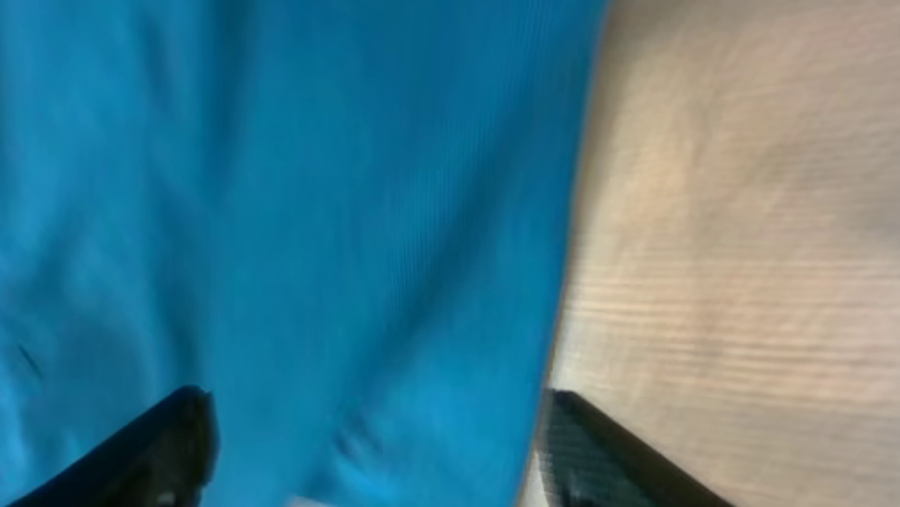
Counting only the direction the gripper points, the blue cloth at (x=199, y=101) is ahead of the jaw tips by 15.0 centimeters.
Measured in the wrist cam image, the blue cloth's vertical distance from the end effector's aim line is 1.4 centimeters up.
To reach the blue cloth, the hand has to go left.
